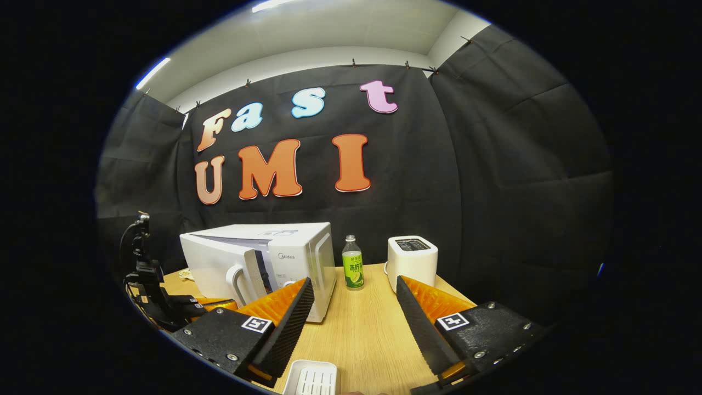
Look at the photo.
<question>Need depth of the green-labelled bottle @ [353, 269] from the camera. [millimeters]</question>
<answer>486</answer>
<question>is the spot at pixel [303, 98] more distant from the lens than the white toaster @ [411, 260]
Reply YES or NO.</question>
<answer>YES</answer>
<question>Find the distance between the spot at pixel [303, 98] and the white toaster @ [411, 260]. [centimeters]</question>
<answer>94</answer>
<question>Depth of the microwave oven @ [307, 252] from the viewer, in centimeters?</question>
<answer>30</answer>
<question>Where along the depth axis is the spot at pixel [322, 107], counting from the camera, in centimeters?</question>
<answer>73</answer>
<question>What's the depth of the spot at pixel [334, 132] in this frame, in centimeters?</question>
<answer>73</answer>
